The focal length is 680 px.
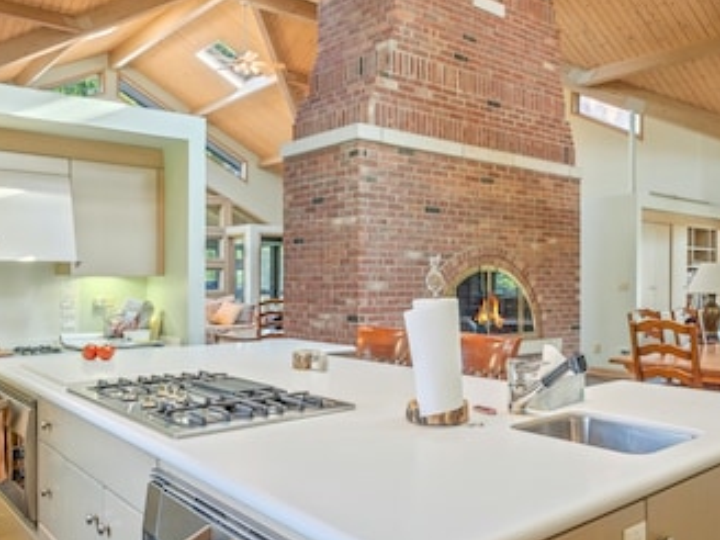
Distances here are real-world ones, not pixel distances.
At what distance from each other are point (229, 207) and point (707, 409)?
36.5ft

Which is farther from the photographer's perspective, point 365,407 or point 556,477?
point 365,407

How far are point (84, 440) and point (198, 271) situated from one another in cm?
286

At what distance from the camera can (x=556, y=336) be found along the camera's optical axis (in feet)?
19.7

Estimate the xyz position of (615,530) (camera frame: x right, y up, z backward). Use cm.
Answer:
(45, -45, -114)

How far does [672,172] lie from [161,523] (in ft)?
33.2

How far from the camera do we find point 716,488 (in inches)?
55.5

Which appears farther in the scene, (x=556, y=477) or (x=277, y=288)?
(x=277, y=288)

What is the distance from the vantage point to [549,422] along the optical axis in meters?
1.74

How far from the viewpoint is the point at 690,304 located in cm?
902

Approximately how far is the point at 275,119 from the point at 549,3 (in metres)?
5.82

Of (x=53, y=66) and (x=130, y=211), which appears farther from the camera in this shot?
(x=53, y=66)

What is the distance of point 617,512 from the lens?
1143 mm

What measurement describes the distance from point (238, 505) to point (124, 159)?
414cm

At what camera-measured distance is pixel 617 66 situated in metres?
7.94

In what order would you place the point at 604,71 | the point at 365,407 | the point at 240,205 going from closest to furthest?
the point at 365,407 < the point at 604,71 < the point at 240,205

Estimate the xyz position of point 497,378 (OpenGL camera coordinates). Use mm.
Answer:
(558, -441, -2700)

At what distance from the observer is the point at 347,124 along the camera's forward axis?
16.6ft

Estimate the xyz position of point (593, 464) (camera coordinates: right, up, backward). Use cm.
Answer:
(46, -38, -128)

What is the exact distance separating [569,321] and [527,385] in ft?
15.0

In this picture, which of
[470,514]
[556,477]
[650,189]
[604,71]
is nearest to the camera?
[470,514]

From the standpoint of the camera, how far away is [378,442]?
58.5 inches

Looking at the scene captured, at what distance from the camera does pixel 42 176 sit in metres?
4.57
